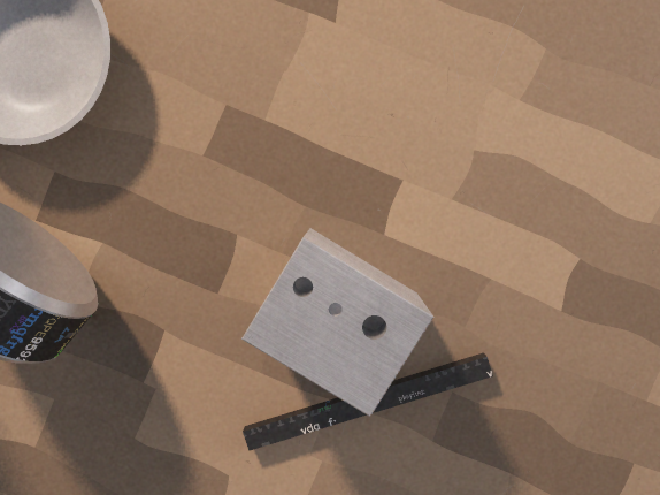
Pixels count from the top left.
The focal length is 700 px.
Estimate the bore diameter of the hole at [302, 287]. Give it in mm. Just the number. 8
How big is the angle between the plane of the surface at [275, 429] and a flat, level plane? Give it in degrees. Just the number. 1
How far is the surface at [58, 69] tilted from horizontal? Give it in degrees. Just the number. 0
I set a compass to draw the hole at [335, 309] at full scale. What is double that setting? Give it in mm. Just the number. 6
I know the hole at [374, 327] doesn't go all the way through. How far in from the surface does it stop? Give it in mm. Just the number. 20
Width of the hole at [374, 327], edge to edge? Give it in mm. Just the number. 10
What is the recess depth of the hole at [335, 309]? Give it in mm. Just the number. 4
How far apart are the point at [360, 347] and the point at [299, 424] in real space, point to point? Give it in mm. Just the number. 84
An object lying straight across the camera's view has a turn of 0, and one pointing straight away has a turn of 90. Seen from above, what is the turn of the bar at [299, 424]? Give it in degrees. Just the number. 18
